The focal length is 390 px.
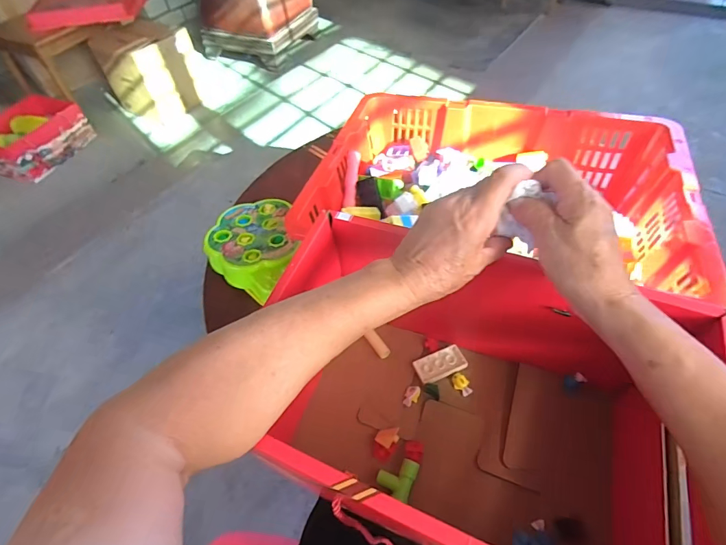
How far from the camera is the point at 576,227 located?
26.9 cm

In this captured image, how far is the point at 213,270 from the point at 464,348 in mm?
413

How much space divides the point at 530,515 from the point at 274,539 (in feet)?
0.910

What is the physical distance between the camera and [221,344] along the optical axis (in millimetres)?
255

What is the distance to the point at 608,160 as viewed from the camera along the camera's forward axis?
2.110 feet

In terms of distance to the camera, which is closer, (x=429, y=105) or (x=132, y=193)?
(x=429, y=105)

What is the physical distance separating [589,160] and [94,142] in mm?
2490

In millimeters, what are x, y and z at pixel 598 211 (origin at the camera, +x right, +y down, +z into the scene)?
(163, -43, 270)

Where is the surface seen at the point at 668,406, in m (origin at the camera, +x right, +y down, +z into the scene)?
(0.184, 0.081, 0.235)

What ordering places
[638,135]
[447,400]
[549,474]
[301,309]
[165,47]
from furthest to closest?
[165,47], [638,135], [447,400], [549,474], [301,309]

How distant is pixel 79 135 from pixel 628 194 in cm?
252.3

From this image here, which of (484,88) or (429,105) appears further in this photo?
(484,88)

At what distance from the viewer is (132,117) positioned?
2325mm

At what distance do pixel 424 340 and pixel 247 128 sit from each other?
2.014 metres

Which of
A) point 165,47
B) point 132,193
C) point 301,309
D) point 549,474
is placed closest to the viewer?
point 301,309

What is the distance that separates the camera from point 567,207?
28.2 cm

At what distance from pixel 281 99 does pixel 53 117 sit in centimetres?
120.0

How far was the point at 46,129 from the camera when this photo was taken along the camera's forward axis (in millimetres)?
1946

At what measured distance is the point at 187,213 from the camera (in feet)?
5.369

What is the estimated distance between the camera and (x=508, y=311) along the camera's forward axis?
1.332ft

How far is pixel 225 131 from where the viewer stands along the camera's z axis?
85.46 inches

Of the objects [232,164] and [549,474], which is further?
[232,164]

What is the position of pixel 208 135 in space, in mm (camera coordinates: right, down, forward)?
(-829, -737, 2094)
